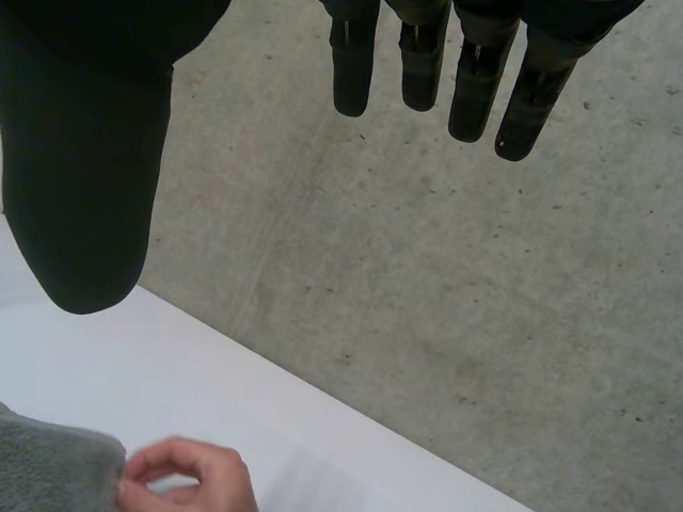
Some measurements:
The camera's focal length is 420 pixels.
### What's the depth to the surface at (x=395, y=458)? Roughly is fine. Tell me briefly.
The depth is 645 mm.

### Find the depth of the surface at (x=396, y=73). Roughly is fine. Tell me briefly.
Around 677 mm.

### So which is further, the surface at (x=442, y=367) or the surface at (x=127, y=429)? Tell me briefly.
It would be the surface at (x=442, y=367).

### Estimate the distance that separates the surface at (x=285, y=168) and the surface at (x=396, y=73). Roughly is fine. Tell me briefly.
Somewhere around 241 mm.

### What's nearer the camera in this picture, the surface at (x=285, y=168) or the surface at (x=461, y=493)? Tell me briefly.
The surface at (x=461, y=493), it seems.

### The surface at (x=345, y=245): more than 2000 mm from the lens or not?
No

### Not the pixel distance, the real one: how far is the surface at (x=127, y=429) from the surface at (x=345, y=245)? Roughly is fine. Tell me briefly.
It comes to 409 mm.

